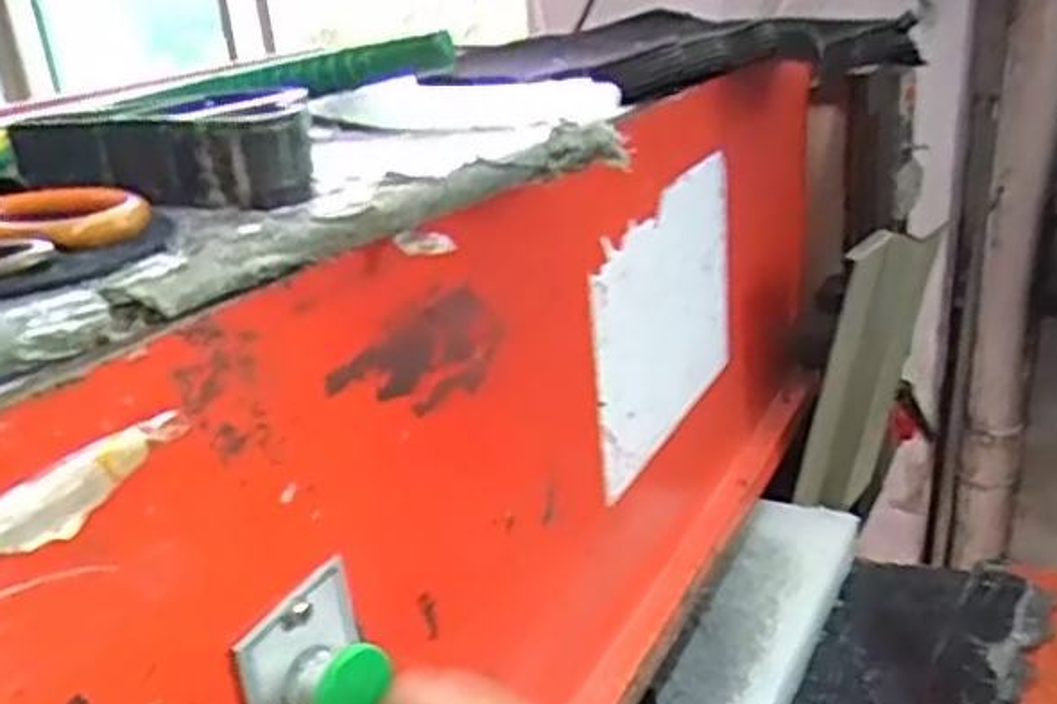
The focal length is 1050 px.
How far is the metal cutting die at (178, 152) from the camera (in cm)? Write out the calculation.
Opposite edges: (16, 168), (311, 156)
Real size ≈ 11.2 cm
Size in pixels = √((311 - 16)² + (168 - 156)²) = 295 px
Depth = focal length × real size / size in pixels = 1050 × 11.2 / 295 = 39.9 cm
